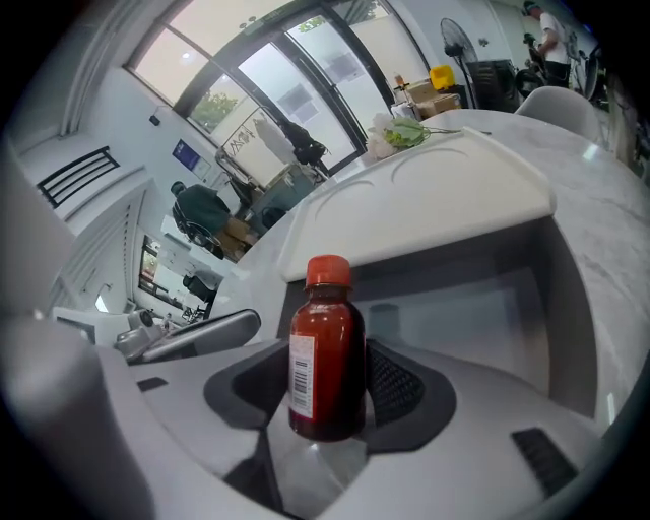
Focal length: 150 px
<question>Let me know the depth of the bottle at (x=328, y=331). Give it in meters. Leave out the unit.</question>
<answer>0.076</answer>
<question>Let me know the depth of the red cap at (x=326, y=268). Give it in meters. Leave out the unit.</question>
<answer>0.086</answer>
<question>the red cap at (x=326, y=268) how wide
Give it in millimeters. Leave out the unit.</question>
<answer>16</answer>
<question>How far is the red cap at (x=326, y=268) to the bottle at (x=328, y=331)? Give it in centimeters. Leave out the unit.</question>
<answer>3.4</answer>
